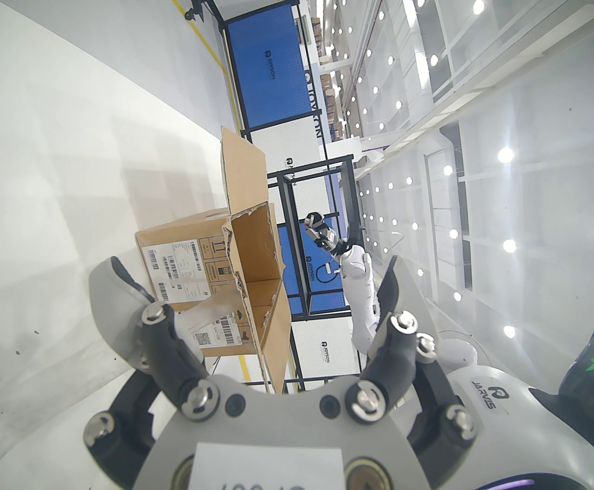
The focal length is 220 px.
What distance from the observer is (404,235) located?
554.1 cm

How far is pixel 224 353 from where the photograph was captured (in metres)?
0.366

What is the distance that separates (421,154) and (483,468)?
5588 millimetres

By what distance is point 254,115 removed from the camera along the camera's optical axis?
311.3cm

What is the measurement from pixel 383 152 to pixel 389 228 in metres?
2.011

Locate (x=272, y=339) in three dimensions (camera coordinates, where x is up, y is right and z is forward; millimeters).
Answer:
(-176, -22, 429)

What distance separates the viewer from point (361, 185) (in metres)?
6.274

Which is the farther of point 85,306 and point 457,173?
point 457,173

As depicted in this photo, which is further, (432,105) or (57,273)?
(432,105)

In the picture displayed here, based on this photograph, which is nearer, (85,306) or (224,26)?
(85,306)

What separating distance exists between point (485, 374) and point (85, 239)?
0.761 m

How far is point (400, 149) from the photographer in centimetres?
491.8

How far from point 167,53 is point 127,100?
191.6cm

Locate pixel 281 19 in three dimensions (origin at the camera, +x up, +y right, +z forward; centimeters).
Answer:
(310.8, -3.4, 282.3)

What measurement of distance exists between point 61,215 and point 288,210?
0.974 metres

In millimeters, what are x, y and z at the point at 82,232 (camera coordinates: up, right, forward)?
(20, -250, 263)

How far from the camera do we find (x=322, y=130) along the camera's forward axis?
3.047 meters

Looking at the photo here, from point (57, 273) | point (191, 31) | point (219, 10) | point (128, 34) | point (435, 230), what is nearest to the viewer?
point (57, 273)

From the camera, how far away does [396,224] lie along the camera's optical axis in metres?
5.757

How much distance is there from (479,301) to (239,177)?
5332 millimetres

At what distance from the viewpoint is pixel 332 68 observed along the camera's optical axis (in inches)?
181.04

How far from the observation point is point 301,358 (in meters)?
3.586

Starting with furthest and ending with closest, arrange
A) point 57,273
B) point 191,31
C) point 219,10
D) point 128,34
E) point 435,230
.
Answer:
point 435,230, point 219,10, point 191,31, point 128,34, point 57,273
